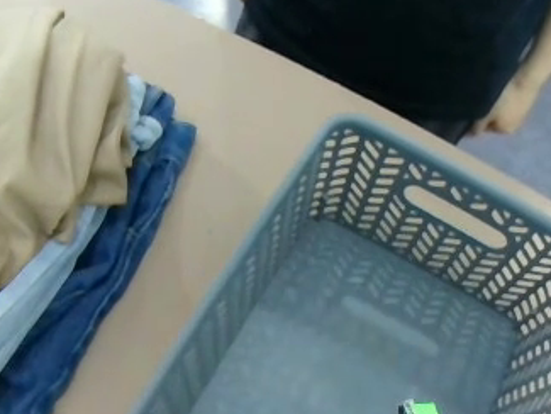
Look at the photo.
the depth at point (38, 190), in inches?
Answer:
14.7 in
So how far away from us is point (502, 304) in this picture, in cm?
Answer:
47.6 cm
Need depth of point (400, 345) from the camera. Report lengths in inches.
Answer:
18.3 in
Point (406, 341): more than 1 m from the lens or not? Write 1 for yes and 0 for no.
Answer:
0
